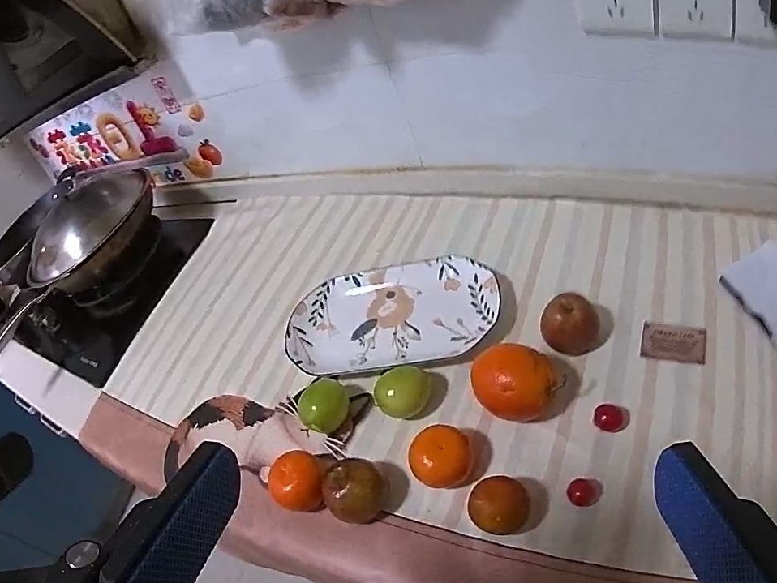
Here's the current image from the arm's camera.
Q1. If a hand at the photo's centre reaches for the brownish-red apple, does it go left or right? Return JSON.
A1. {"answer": "right"}

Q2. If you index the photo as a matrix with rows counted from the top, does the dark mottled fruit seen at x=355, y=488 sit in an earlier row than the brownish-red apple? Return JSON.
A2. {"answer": "no"}

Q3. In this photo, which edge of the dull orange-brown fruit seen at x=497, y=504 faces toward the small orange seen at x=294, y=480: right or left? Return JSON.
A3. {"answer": "left"}

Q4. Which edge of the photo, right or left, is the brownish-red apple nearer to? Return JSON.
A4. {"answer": "right"}

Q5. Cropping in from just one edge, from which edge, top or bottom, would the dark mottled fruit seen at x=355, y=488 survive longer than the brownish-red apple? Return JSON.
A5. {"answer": "top"}

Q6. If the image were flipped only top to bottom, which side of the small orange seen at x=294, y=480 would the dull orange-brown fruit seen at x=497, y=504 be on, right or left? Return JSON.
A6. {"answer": "right"}

